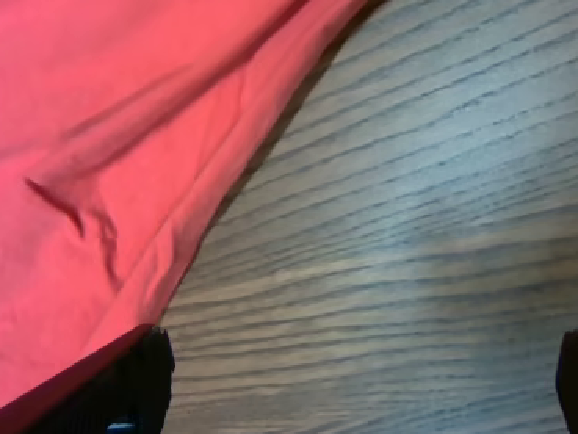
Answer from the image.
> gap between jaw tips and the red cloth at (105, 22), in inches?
9.4 inches
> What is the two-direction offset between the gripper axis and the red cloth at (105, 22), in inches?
5.3 inches left and 1.2 inches up
